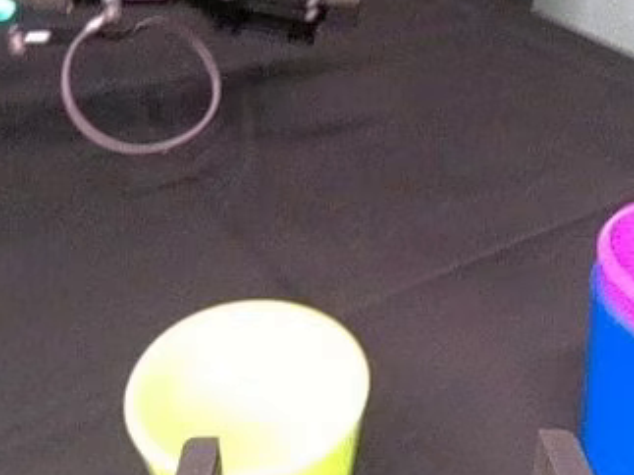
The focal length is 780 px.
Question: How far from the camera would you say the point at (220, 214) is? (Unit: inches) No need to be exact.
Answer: 16 inches

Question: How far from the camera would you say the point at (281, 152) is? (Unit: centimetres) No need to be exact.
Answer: 47 centimetres

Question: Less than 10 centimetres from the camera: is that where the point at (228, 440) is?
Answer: nope

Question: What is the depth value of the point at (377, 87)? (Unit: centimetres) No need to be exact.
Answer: 54 centimetres

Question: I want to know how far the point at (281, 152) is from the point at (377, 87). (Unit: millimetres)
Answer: 109 millimetres

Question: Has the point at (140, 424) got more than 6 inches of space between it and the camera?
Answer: yep

